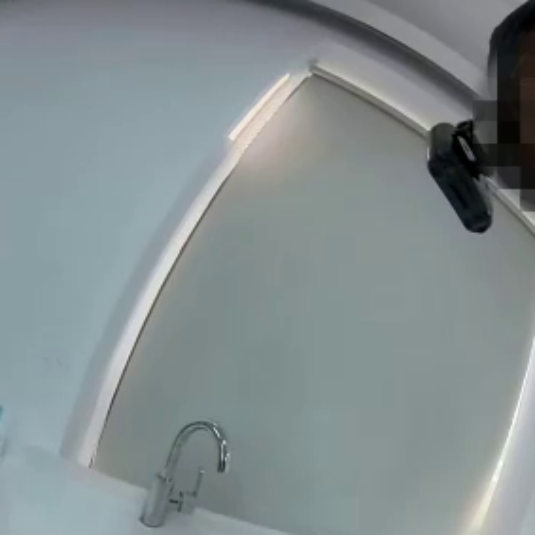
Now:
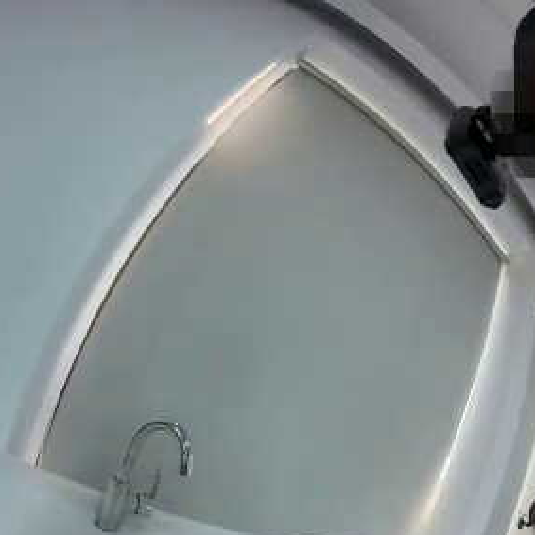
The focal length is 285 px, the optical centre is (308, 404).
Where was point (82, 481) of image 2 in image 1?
[128, 479]
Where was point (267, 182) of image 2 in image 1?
[295, 188]
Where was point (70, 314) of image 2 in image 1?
[118, 326]
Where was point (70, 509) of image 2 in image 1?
[116, 505]
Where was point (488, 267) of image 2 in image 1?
[530, 254]
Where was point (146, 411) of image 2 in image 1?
[189, 412]
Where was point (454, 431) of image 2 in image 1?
[506, 429]
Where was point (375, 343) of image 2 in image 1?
[416, 338]
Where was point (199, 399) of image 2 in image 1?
[242, 402]
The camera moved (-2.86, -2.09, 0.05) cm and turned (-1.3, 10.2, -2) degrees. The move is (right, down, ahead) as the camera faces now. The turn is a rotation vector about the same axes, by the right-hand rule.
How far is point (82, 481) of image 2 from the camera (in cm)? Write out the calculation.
In image 1: (128, 479)
Lens distortion: too large to triangulate
Depth ≈ 63.2 cm
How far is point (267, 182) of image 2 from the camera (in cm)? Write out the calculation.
In image 1: (295, 188)
Lens distortion: too large to triangulate
Depth ≈ 80.3 cm
